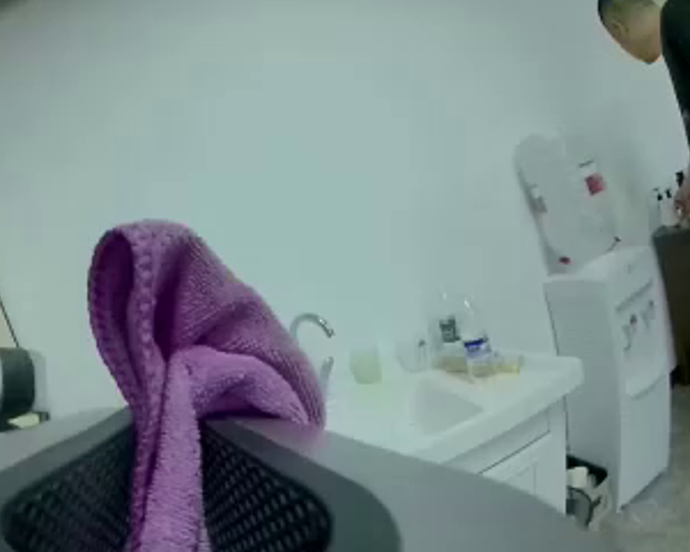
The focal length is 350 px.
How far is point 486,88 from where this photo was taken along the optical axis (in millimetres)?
1343

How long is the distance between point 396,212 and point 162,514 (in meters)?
1.183

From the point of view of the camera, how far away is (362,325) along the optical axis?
1.161 m

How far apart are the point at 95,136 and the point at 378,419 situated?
4.071ft

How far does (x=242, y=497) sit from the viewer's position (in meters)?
0.081

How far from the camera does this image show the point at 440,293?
1.240m

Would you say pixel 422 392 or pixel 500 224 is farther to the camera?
pixel 500 224

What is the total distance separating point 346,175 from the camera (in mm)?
1164

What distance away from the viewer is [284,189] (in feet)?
3.627

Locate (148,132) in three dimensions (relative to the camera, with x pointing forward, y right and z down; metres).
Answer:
(0.985, -0.635, -0.499)

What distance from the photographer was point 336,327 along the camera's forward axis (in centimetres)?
113.8

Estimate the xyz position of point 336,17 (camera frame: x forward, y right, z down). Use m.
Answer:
(1.197, 0.048, -0.985)

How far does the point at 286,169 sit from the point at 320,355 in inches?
23.87

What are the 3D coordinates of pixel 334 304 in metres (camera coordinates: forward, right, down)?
(1.138, -0.030, 0.090)

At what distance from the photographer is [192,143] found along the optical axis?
3.369 ft

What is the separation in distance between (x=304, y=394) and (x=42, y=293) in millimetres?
1236

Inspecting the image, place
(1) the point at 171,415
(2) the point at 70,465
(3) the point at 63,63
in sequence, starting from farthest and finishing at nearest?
1. (3) the point at 63,63
2. (1) the point at 171,415
3. (2) the point at 70,465

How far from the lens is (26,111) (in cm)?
84.1

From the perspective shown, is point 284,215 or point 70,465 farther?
point 284,215

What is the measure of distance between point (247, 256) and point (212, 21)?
0.924 m

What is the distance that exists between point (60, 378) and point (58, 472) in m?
1.232

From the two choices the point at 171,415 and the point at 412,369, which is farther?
the point at 412,369

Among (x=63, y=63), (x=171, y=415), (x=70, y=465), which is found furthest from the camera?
(x=63, y=63)
